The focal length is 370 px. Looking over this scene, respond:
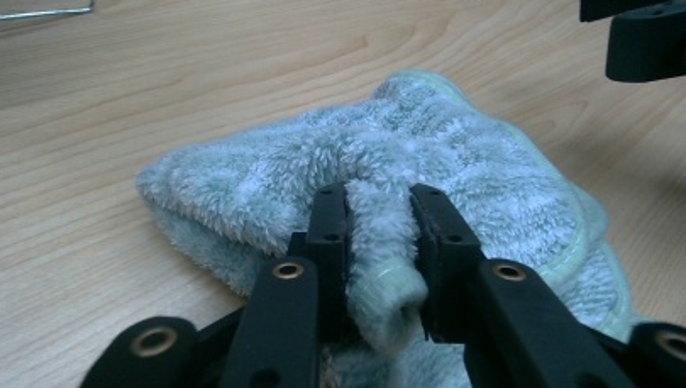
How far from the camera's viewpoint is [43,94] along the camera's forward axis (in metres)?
0.170

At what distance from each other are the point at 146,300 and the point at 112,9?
0.198 metres

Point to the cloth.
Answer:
(456,149)

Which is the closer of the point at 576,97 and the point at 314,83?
the point at 314,83

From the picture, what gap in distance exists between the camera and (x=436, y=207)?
0.087 meters

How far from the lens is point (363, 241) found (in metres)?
0.083

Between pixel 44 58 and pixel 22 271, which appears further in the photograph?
pixel 44 58

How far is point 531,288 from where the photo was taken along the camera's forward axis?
0.064 metres

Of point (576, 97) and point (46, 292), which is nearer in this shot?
point (46, 292)

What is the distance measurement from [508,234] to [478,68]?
0.200 meters

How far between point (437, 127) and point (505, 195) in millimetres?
52

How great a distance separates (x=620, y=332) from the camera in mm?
129

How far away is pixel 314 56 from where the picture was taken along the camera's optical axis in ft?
0.764

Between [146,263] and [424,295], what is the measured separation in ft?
0.331

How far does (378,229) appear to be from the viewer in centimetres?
8.4

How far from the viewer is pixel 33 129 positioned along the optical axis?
15.6 cm

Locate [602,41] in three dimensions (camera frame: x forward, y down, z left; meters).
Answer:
(0.343, -0.143, -0.242)

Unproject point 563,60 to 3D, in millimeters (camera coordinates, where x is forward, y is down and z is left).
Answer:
(299, -109, -180)
